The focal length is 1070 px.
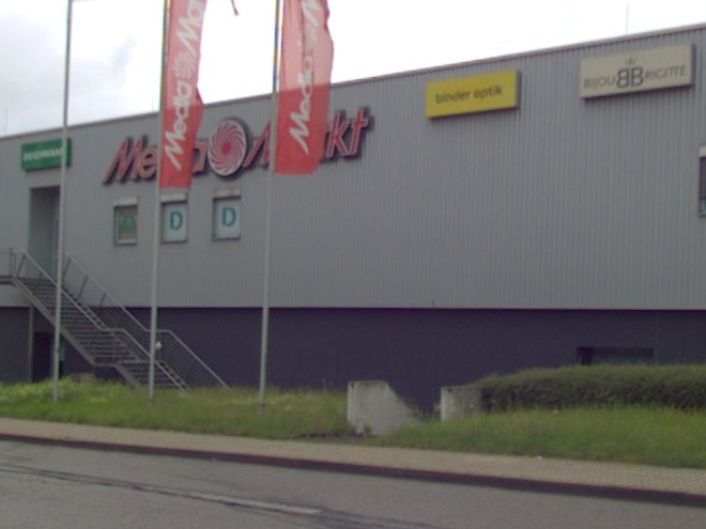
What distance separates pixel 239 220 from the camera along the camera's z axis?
36671 mm

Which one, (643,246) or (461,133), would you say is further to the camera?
(461,133)

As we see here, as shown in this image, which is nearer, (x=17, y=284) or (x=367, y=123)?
(x=367, y=123)

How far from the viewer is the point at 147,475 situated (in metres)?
15.0

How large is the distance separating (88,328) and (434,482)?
29397mm

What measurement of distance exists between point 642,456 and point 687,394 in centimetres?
371

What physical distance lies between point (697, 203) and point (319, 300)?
12.4 m

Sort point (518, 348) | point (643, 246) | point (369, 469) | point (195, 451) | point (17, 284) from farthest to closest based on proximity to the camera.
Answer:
point (17, 284) → point (518, 348) → point (643, 246) → point (195, 451) → point (369, 469)

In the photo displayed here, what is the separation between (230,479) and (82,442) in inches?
235

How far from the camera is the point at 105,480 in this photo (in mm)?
14180

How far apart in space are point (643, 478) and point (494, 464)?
2391mm

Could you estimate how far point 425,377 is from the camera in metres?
31.8

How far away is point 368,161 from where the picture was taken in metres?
33.3

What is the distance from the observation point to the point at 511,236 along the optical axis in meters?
29.9

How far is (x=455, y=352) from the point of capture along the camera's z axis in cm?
3103

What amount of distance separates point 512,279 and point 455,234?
2329 mm

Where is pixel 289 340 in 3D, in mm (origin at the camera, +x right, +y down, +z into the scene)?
(-2105, 2451, 35186)

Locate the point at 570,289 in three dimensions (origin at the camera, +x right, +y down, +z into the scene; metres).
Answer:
(5.85, 0.66, 28.70)

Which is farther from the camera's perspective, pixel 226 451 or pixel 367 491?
pixel 226 451

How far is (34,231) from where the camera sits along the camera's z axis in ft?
144

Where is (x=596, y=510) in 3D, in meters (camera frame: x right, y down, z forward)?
(2.67, 2.62, 11.58)

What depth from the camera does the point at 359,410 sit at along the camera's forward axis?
2135cm

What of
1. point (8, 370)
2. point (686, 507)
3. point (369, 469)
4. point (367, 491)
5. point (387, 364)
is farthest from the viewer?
point (8, 370)
